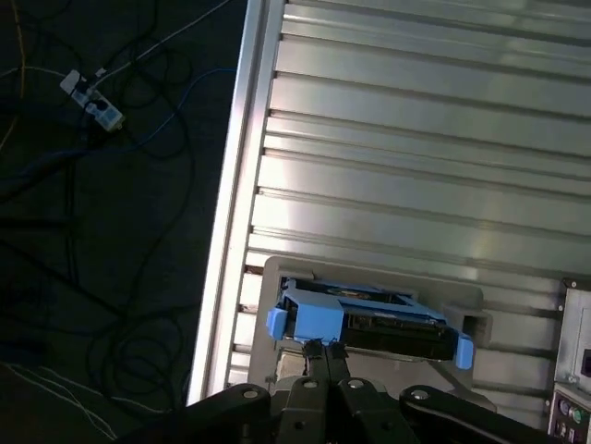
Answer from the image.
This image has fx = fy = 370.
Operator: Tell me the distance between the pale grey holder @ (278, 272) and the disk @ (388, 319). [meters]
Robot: approx. 0.151 m
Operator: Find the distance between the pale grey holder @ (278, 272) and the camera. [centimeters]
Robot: approx. 34.5 cm
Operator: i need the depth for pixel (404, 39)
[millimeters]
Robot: approx. 367 mm
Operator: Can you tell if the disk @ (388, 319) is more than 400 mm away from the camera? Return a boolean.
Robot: false
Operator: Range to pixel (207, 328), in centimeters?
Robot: approx. 36.2 cm
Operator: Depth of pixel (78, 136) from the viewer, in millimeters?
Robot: approx. 1140 mm
